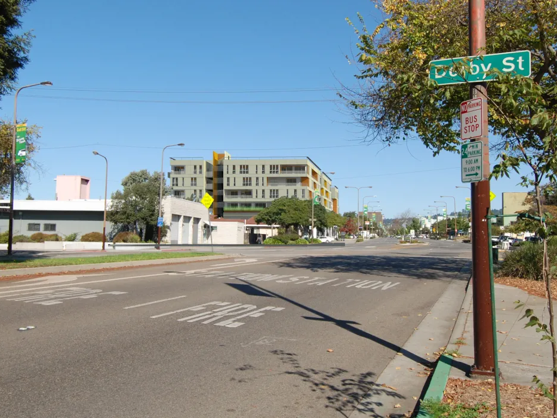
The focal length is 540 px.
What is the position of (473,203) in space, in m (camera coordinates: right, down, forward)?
(1.97, -0.05, 5.45)

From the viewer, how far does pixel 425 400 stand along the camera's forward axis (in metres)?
4.59

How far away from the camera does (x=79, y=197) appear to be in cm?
6769

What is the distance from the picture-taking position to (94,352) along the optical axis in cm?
663

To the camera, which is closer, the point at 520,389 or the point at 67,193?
the point at 520,389

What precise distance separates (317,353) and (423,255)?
3052 centimetres

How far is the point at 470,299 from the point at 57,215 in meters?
53.3

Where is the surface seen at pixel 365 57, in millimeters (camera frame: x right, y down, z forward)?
(2284, -3963, 14126)

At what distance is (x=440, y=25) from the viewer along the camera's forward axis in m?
14.0

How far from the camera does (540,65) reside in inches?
593

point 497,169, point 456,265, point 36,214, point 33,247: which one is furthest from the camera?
point 36,214

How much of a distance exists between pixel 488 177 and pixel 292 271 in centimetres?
1474

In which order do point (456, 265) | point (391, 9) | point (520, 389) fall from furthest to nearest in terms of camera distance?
point (456, 265) > point (391, 9) > point (520, 389)

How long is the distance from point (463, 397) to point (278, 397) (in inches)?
66.1

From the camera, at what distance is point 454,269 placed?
74.5 feet

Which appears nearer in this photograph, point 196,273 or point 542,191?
point 542,191

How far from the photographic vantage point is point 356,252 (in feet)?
124

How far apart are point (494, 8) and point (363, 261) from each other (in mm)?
14638

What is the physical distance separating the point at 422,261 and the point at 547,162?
24803 mm

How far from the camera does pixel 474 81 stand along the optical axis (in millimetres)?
5481

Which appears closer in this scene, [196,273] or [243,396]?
[243,396]

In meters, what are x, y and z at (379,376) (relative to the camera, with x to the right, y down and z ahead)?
(1.11, 1.83, 5.91)

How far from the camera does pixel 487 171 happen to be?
17.4ft
